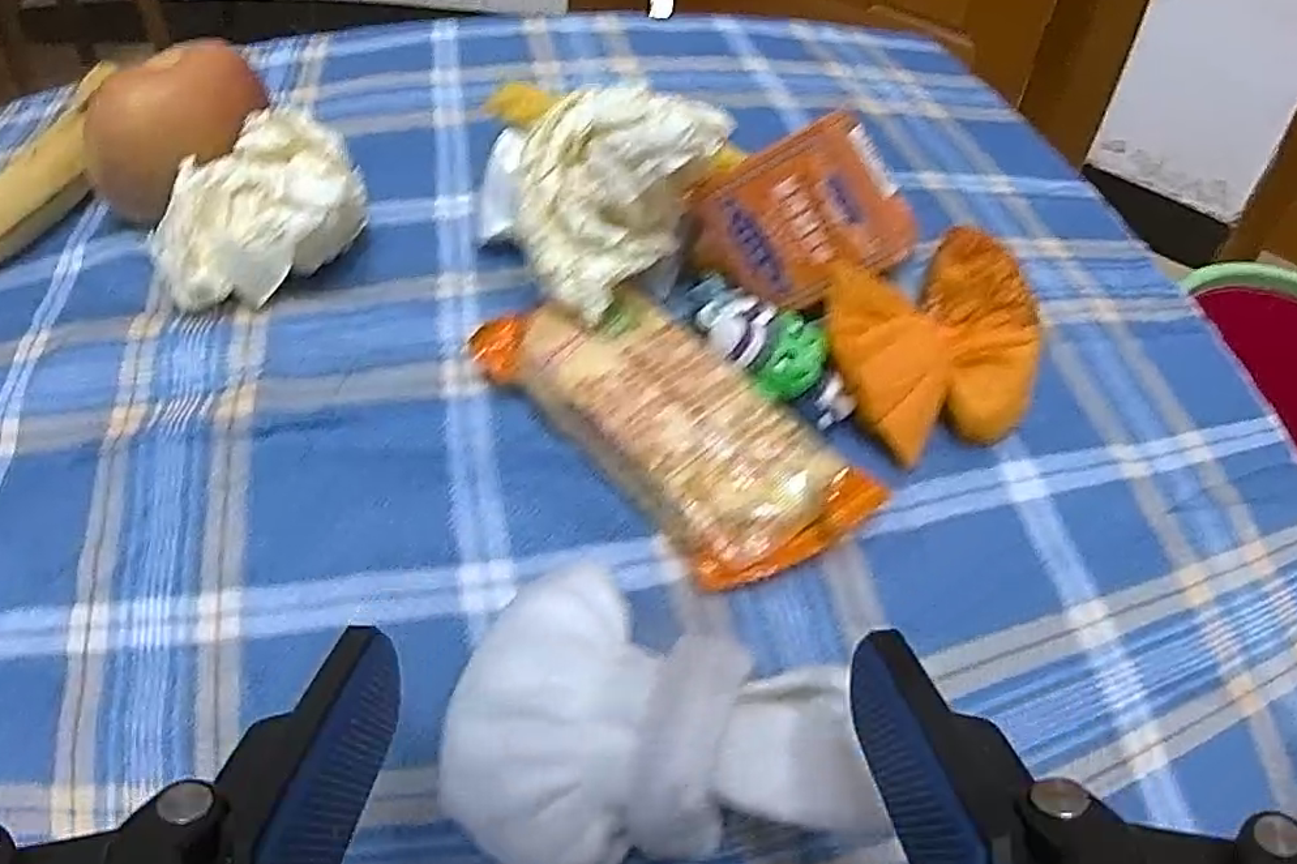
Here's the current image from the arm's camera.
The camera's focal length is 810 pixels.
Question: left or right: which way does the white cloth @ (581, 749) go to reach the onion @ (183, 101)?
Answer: left

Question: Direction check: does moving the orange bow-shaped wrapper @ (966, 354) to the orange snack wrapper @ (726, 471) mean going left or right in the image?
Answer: left

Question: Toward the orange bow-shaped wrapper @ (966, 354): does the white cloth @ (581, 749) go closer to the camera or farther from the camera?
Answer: farther

